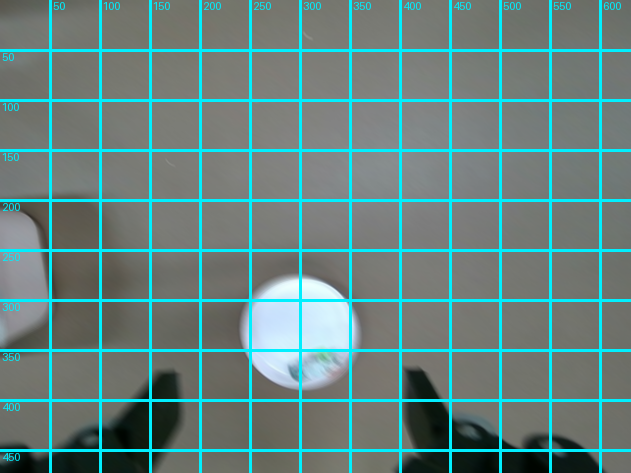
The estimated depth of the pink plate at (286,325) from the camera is 617 millimetres.
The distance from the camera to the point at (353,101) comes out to 592 millimetres.
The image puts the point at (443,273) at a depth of 612 millimetres.
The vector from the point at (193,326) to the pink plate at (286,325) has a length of 155 millimetres.
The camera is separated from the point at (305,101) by 594 millimetres.
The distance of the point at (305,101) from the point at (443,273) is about 350 millimetres.
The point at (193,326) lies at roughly 629 millimetres from the camera.
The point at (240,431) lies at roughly 643 millimetres from the camera.
